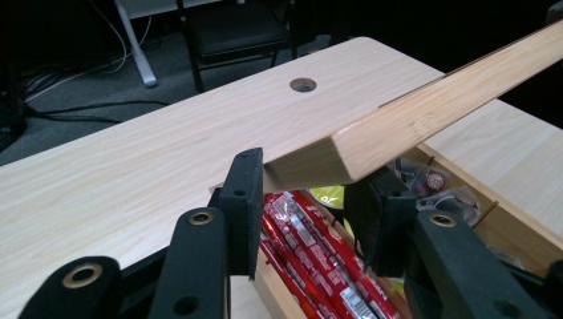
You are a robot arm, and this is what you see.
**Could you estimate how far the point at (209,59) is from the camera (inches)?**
44.3 inches

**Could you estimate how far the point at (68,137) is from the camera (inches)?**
54.4 inches

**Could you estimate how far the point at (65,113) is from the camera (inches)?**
59.4 inches

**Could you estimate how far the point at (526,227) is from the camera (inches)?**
9.9 inches

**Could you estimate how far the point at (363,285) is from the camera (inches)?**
8.7 inches

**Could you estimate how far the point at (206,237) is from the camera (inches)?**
2.5 inches

